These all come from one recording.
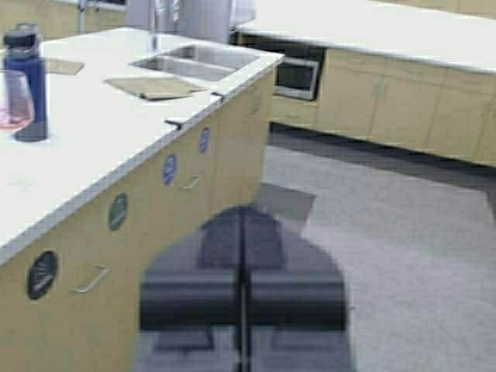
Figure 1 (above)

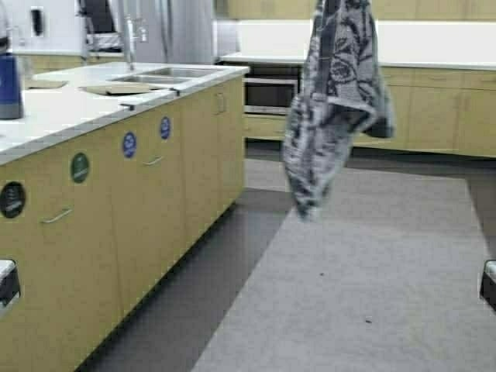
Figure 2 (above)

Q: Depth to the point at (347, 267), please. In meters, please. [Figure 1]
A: 2.46 metres
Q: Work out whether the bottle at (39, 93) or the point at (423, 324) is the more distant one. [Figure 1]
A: the point at (423, 324)
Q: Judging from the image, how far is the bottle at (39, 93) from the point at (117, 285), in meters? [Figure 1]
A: 0.51 metres
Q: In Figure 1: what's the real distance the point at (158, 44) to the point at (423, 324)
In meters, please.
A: 1.75 metres
